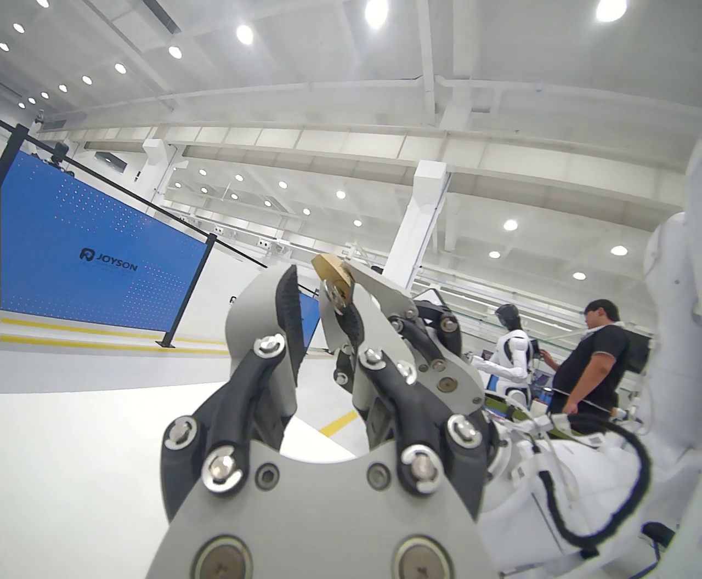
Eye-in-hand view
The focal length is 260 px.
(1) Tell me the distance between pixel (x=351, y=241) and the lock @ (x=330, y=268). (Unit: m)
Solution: About 7.13 m
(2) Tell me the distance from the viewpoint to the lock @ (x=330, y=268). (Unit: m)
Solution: About 0.15 m
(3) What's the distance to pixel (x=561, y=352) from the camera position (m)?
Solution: About 5.99 m
